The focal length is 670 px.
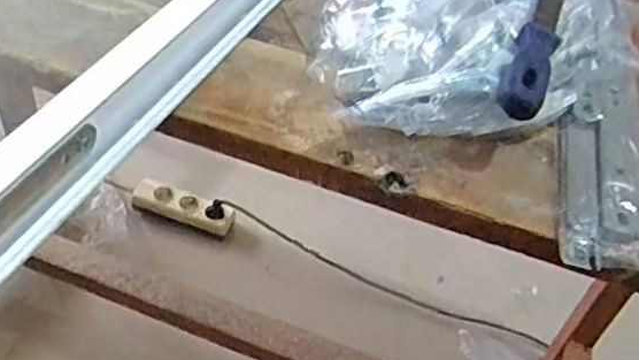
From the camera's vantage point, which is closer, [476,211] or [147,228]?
[476,211]

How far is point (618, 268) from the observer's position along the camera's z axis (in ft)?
1.092

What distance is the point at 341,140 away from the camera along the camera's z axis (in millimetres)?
378

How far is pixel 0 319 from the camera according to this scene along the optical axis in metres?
1.144

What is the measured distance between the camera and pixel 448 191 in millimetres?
359

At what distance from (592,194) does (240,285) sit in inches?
35.00

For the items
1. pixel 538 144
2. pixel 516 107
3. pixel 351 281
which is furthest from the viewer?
pixel 351 281

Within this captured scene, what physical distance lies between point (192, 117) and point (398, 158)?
11.9cm

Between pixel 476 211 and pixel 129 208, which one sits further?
pixel 129 208

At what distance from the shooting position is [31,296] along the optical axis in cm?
118.9

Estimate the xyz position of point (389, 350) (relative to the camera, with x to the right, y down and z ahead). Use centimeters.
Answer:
(11.5, 29.1, 113.4)

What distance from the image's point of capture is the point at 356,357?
0.910m

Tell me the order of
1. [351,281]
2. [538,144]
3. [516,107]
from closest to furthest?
1. [516,107]
2. [538,144]
3. [351,281]

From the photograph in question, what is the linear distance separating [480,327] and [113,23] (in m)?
0.869

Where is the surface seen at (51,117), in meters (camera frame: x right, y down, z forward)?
(-0.130, -0.030, 0.316)

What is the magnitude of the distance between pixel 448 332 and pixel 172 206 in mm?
528

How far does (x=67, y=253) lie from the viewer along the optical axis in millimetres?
973

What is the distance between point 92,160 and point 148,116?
1.78 inches

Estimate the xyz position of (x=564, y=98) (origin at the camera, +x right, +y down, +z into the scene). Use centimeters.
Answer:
(14.3, -4.7, 40.3)

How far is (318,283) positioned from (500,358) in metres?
0.324

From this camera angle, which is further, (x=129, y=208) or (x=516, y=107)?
(x=129, y=208)

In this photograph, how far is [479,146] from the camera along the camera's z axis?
385 mm

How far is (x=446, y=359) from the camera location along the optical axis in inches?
42.98
